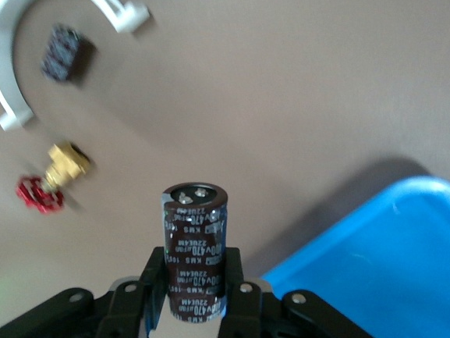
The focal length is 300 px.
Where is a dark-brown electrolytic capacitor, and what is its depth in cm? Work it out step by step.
Position in the image: (194, 243)
Edges: (194, 183), (194, 322)
Apparent size = 322 - 183 = 139 px
Actual size ≈ 6.5 cm
Depth = focal length · actual size / apparent size = 300 · 6.5 / 139 = 14.0 cm
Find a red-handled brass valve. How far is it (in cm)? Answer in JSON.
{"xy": [50, 179], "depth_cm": 31.9}
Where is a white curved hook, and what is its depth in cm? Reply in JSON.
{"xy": [10, 48], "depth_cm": 31.2}
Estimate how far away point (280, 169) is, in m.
0.291
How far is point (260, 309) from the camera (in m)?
0.106
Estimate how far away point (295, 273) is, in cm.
32.1
